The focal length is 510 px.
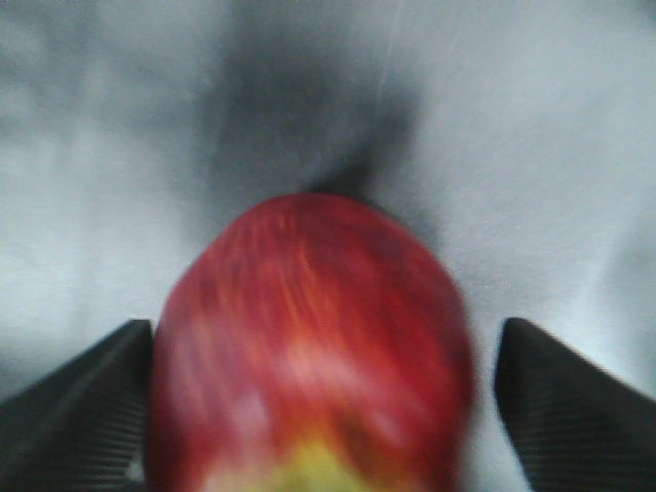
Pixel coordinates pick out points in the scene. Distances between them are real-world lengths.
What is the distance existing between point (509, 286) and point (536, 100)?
0.171 ft

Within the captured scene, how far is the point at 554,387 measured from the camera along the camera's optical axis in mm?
94

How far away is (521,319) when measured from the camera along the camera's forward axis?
11.4cm

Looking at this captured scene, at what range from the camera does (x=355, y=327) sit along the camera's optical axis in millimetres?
88

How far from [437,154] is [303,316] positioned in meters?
0.070

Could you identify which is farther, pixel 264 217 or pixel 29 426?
pixel 264 217

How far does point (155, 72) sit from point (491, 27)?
8.9 centimetres

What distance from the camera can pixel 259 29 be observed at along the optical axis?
0.134 metres

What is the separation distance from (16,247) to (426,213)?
0.419ft

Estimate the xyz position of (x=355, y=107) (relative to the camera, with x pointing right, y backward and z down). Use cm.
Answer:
(0.8, -13.7, -3.4)

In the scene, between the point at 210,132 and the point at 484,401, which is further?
the point at 484,401

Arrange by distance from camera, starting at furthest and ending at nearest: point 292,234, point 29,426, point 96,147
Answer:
1. point 96,147
2. point 292,234
3. point 29,426

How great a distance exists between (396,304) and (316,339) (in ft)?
0.055

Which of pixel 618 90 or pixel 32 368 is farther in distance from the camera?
pixel 32 368

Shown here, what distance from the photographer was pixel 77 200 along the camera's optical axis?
0.155 meters

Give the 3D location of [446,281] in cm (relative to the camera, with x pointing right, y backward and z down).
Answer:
(2.6, -10.9, 1.1)

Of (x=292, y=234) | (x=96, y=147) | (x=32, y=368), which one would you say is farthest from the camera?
(x=32, y=368)

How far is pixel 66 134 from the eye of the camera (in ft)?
0.488

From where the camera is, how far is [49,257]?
16.2 cm

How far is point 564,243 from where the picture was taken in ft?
0.466

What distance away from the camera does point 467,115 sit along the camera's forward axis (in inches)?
5.30

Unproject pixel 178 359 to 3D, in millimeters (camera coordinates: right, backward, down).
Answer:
(-27, -96, 24)
